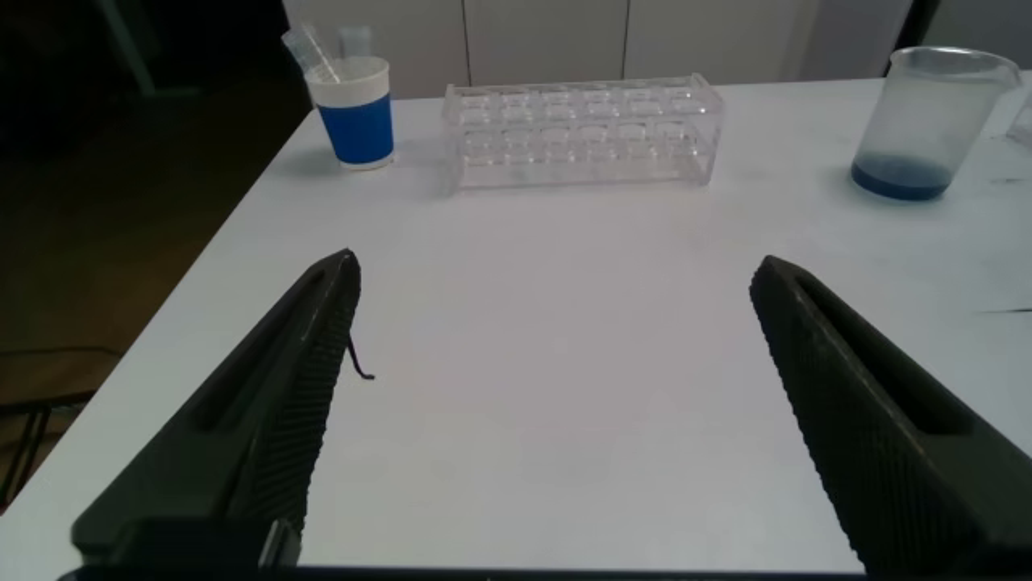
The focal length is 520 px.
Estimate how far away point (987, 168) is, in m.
0.472
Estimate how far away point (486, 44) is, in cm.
127.7
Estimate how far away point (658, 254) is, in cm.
39.9
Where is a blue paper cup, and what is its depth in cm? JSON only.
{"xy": [352, 102], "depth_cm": 47.4}
